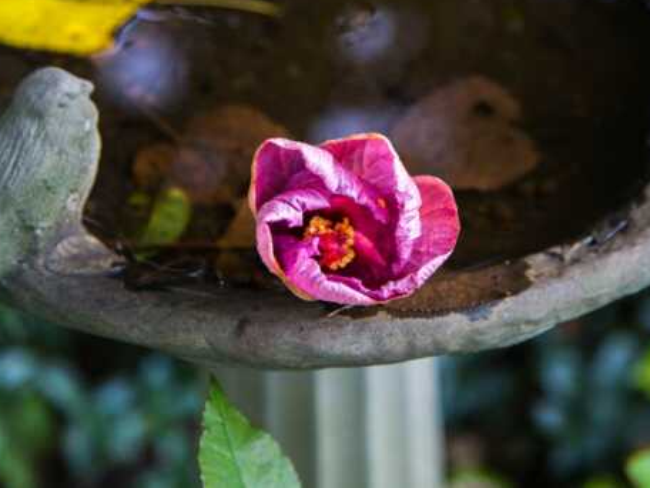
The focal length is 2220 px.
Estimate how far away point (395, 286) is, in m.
0.670
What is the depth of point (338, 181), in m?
0.679
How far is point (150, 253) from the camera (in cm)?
72.0
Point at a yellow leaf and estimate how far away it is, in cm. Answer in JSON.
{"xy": [69, 2], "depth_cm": 81.8}
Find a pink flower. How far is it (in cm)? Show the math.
Pixel: (349, 220)
Edges: (250, 189), (452, 250)
Size in the image = sqrt((452 - 250)^2 + (250 - 189)^2) = 211 px
Actual size ≈ 6.5 cm
Distance = focal length * actual size / size in the image = 2220 * 6.5 / 211 = 68.4 cm
